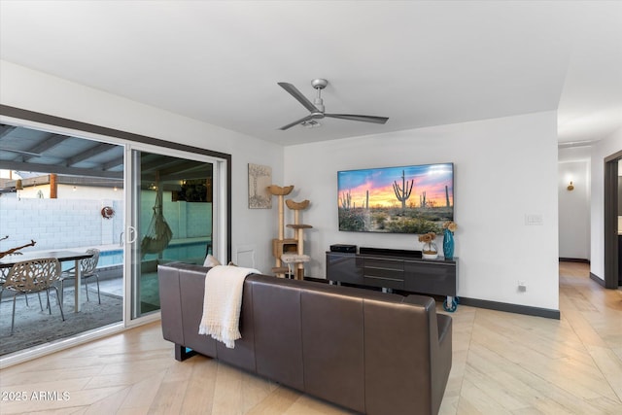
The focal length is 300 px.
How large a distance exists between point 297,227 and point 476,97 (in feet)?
9.50

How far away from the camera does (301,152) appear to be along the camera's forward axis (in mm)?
5195

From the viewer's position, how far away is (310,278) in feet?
16.8

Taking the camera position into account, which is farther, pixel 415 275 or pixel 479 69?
pixel 415 275

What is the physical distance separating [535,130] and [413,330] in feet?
10.9

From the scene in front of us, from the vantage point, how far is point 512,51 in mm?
2168

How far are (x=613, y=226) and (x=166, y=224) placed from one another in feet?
20.7

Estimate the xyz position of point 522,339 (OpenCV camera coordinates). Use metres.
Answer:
(2.01, 1.26, 2.87)

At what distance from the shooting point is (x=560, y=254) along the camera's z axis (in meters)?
6.83

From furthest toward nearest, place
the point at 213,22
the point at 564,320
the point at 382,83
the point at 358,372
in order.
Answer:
1. the point at 564,320
2. the point at 382,83
3. the point at 213,22
4. the point at 358,372

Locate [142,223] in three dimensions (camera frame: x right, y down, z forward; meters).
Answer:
(-1.88, 0.17, 3.36)

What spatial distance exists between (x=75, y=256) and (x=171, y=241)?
1.19m

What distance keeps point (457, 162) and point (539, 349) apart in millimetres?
2264

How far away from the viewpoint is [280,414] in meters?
1.83

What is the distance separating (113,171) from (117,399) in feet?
15.9

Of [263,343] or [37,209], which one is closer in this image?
[263,343]

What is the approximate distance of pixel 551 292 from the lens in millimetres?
3459

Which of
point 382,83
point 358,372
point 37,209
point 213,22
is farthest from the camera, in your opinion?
point 37,209

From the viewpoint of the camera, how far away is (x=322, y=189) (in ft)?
16.4

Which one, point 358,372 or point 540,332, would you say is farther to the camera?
point 540,332

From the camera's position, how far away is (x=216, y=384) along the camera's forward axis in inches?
84.9

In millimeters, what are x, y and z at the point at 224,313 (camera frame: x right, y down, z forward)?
(-576, 702, 1998)

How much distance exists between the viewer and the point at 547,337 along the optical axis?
290cm
